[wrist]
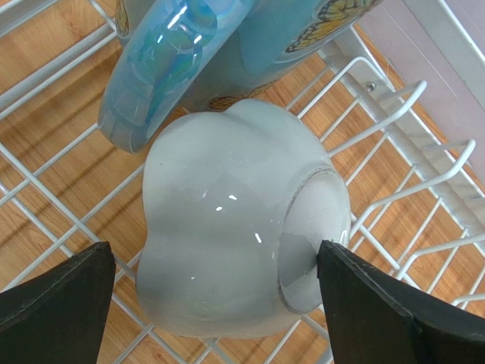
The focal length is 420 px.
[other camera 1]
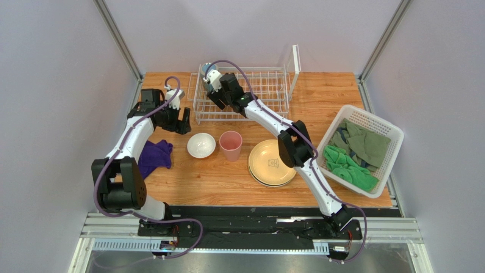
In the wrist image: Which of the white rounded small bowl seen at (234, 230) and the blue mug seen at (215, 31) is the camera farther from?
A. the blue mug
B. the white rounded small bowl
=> B
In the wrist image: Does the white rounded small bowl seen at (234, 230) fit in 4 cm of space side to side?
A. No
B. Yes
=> A
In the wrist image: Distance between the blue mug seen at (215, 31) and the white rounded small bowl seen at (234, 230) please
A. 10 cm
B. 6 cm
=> B
